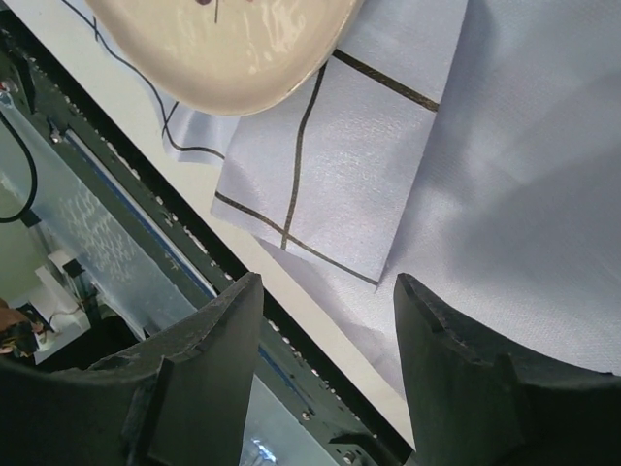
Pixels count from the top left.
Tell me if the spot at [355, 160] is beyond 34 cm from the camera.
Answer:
No.
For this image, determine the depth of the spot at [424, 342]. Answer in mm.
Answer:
About 103 mm.
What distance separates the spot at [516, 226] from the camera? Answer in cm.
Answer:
Looks like 13.4 cm.
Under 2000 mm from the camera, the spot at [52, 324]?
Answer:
Yes.
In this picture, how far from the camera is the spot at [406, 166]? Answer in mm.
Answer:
139 mm.
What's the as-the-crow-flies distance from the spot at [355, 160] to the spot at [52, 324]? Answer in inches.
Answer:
It's about 40.6 in.
